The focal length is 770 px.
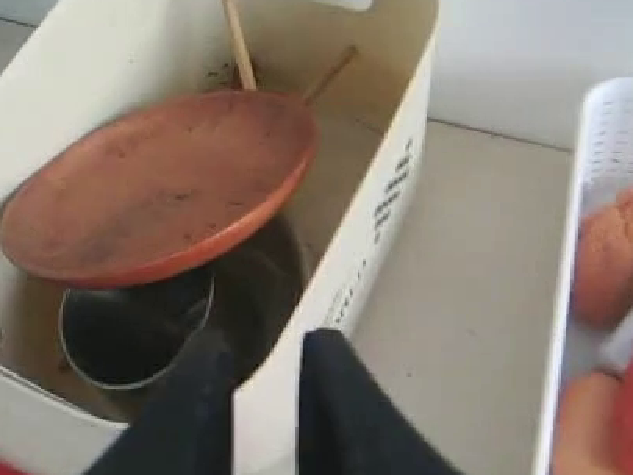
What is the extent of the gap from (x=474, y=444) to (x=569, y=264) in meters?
0.11

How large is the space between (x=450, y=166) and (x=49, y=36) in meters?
0.23

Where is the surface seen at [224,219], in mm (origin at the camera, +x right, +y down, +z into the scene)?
(-36, -7, 298)

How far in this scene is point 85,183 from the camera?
358 millimetres

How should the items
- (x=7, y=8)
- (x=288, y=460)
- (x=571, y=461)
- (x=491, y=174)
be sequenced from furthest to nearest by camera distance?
1. (x=7, y=8)
2. (x=491, y=174)
3. (x=288, y=460)
4. (x=571, y=461)

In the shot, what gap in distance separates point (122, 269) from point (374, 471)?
222 mm

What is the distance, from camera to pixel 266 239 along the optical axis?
40.9 cm

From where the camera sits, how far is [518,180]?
1.452 ft

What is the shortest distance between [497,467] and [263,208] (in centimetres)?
17.7

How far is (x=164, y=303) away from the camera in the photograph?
14.43 inches

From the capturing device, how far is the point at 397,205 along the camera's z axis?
39.5cm

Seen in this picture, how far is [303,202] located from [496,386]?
0.14 meters

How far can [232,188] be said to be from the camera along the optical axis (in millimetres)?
315

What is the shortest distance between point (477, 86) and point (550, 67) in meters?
0.04

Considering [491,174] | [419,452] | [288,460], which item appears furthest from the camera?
[491,174]

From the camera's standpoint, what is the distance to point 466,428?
388 millimetres

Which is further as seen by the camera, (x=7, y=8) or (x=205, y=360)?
(x=7, y=8)

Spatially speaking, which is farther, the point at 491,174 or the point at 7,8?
the point at 7,8

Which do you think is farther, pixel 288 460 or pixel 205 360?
pixel 288 460

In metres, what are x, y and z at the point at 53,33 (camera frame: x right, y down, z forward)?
(-0.125, -0.097, 0.355)

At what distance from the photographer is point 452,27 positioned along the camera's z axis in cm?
39.3

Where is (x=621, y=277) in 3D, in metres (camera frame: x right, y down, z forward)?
(0.144, 0.018, 0.384)

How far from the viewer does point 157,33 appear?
42.0 centimetres
